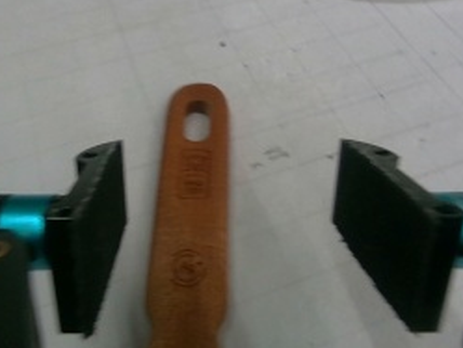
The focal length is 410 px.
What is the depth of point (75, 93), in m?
0.174
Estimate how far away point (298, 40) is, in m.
0.190
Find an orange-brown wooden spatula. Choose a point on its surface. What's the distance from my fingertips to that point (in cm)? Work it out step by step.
Where the fingertips would meet: at (221, 179), depth ≈ 11.2 cm
Orange-brown wooden spatula: at (194, 211), depth ≈ 13.2 cm
Ahead = object depth − fingertip depth = 13.2 − 11.2 = 2.0 cm
Right of the fingertips ≈ -0.7 cm
Down from the fingertips ≈ 1.2 cm
Distance = √(ahead² + right² + down²) = √(2.0² + (-0.7)² + 1.2²) = 2.4 cm
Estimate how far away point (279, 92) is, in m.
0.172
